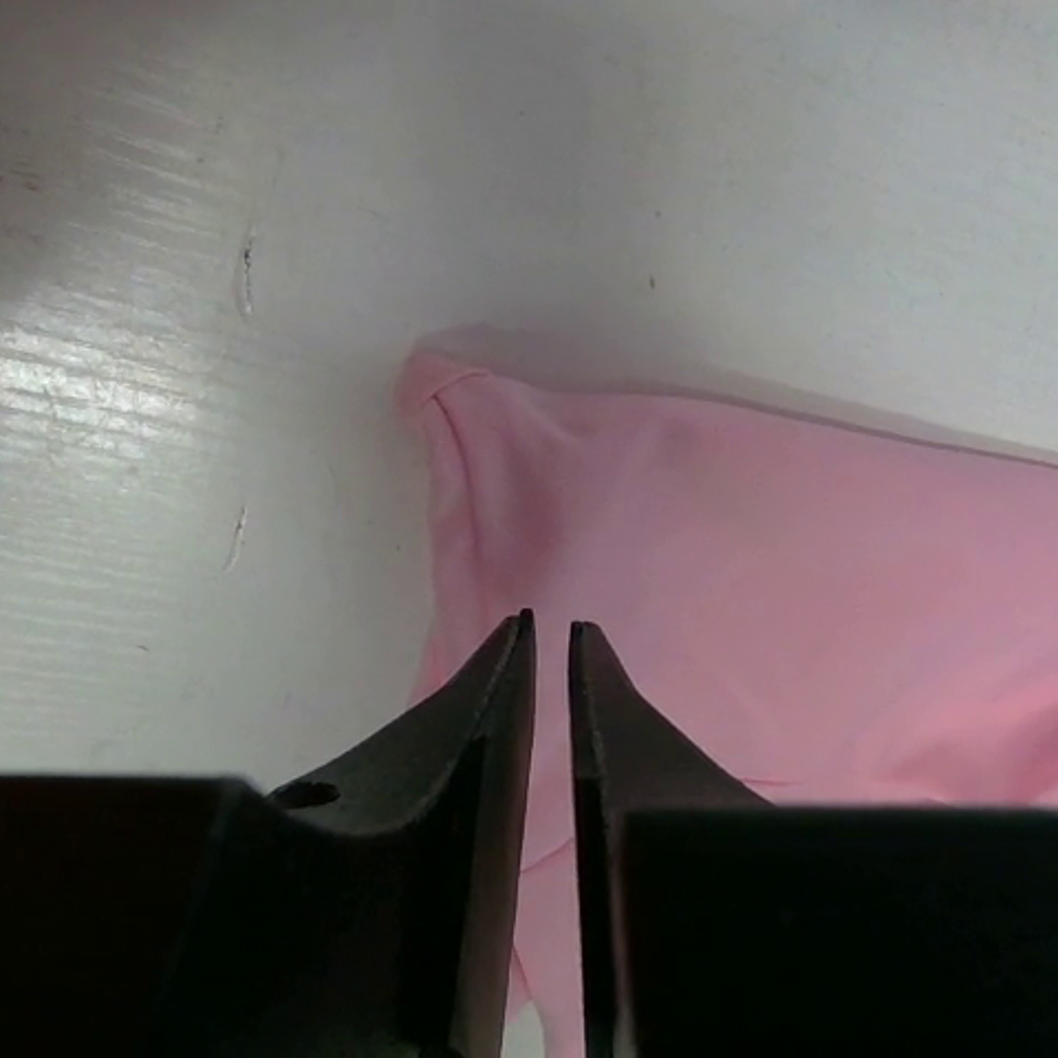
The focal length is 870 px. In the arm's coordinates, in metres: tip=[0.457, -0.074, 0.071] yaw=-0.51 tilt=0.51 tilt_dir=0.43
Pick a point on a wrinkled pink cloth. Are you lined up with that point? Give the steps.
Wrinkled pink cloth: at (869, 618)
Spot straight below the gripper: (487, 508)
Offset right in the picture ≈ 0.110 m
Offset up in the picture ≈ -0.052 m
Picture right, in the arm's axes = (cos(yaw), sin(yaw)) = (cos(-0.51), sin(-0.51)) = (0.873, -0.488)
Picture up, in the arm's axes = (-sin(yaw), cos(yaw)) = (0.488, 0.873)
Move = offset right * picture right + offset up * picture up = 0.110 * (0.873, -0.488) + (-0.052) * (0.488, 0.873) = (0.071, -0.099) m
Goal = tip + move = (0.457, -0.074) + (0.071, -0.099) = (0.528, -0.173) m
Length of the move = sqrt(0.071^2 + (-0.099)^2) = 0.122 m
Lined up (within 0.02 m)? 0.122 >= 0.02, so no
